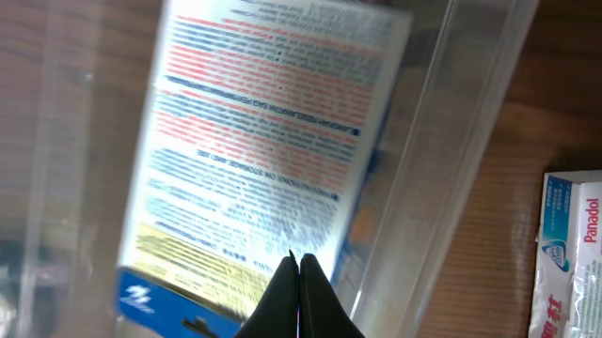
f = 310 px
Depth of the Panadol-lettered carton located at (569,253) from the viewer?
1: 6 inches
2: 11 inches
1: 6 inches
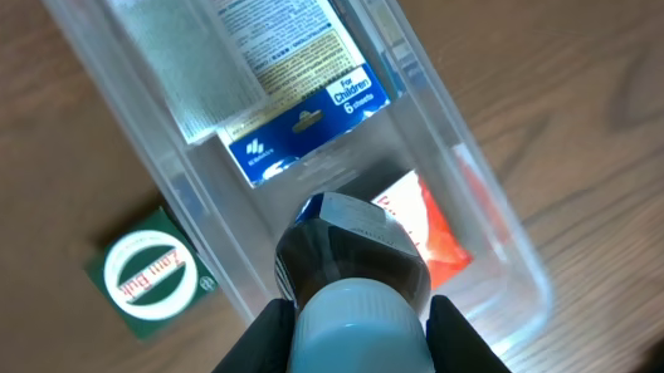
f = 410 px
Depth of the small green box located at (150,278) from the viewer?
1: 4 inches
2: 10 inches
3: 7 inches
4: 3 inches
2: 10 inches
